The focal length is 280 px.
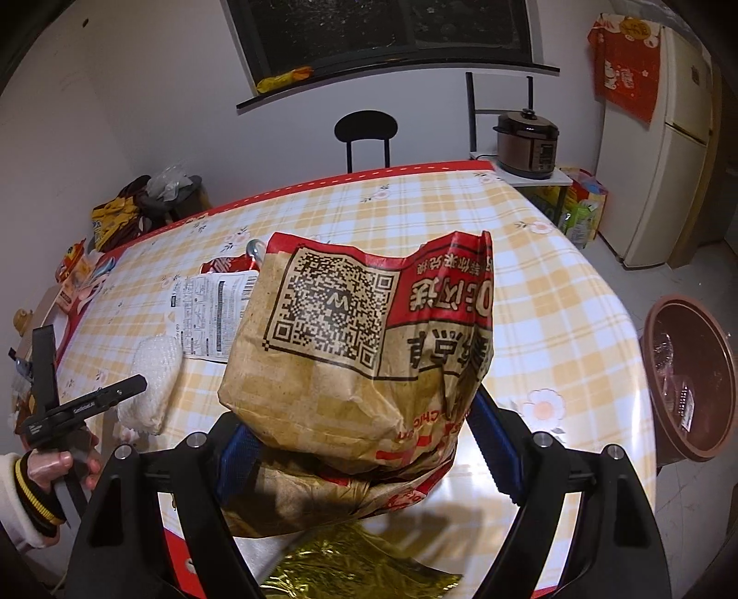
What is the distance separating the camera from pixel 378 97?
39.56 inches

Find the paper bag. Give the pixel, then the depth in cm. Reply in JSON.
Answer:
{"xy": [364, 360], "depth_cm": 8.6}

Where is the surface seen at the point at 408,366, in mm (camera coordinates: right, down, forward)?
(12, 18, 84)

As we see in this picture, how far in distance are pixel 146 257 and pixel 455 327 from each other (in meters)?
0.77

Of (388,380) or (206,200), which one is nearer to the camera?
(388,380)

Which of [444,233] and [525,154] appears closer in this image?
[444,233]

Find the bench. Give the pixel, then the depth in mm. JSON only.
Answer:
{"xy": [554, 295], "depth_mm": 243}

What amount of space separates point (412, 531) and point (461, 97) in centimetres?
146.5

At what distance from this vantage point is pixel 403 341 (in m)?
0.09

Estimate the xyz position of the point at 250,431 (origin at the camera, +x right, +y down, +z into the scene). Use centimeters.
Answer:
(-3.7, 4.0, 7.9)

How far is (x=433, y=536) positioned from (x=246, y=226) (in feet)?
1.79

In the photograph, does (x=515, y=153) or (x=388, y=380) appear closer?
(x=388, y=380)

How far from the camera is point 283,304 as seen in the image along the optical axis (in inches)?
3.42

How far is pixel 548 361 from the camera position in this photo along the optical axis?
0.21m

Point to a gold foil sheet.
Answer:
[349,566]

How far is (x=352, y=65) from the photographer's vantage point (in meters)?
0.93

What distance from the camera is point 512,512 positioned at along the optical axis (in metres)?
0.15

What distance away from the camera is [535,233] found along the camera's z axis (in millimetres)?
298

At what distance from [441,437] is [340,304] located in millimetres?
56

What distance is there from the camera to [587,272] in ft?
0.76
